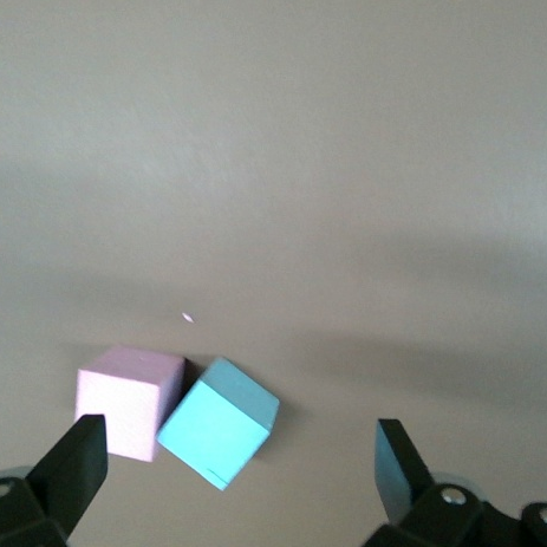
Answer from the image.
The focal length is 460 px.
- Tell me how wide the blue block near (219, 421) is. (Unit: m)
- 0.063 metres.
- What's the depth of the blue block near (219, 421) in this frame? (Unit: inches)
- 12.7 inches.
